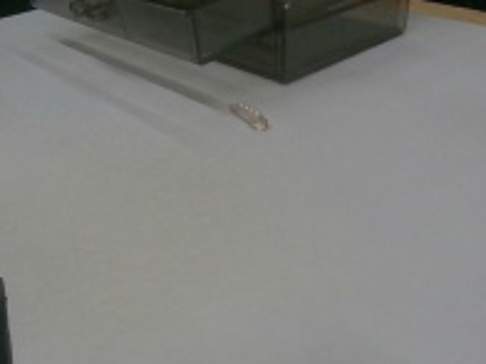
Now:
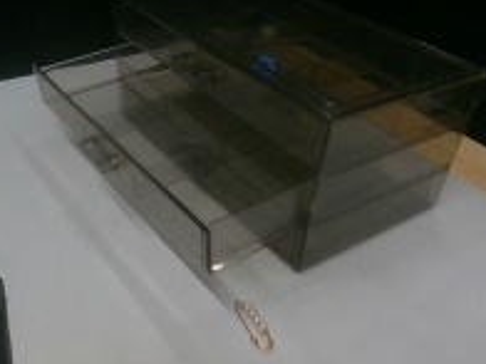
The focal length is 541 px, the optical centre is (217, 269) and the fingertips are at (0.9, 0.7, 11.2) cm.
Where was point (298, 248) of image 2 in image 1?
[280, 60]
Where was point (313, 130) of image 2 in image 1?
out of view
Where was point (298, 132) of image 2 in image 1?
out of view
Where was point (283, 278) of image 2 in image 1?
[271, 89]
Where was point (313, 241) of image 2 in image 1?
[292, 47]
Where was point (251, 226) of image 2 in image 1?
[232, 20]
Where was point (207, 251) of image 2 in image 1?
[194, 36]
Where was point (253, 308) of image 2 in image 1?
[246, 104]
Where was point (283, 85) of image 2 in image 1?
out of view
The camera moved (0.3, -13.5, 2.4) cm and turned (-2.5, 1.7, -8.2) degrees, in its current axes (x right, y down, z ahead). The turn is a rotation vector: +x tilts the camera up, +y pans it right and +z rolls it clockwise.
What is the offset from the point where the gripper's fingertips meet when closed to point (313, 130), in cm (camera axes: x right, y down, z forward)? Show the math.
In image 1: out of view, so can't triangulate
Depth: about 27.4 cm
Right of the camera = (x - centre x) * depth / focal length = (313 - 217) * 27.4 / 541 = 4.9 cm
Down from the camera = (y - centre y) * depth / focal length = (130 - 269) * 27.4 / 541 = -7.0 cm
From the fingertips = (right, down, depth) - fingertips = (4.9, -7.0, 27.4) - (0.9, 0.7, 11.2) = (4.0, -7.7, 16.2) cm
Would closing now pinch that exact spot? no
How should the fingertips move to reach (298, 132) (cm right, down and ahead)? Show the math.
In image 1: out of view, so can't triangulate
Depth: about 28.4 cm
Right of the camera = (x - centre x) * depth / focal length = (298 - 217) * 28.4 / 541 = 4.3 cm
Down from the camera = (y - centre y) * depth / focal length = (132 - 269) * 28.4 / 541 = -7.2 cm
From the fingertips = (right, down, depth) - fingertips = (4.3, -7.2, 28.4) - (0.9, 0.7, 11.2) = (3.4, -7.9, 17.2) cm
Would closing now pinch that exact spot? no
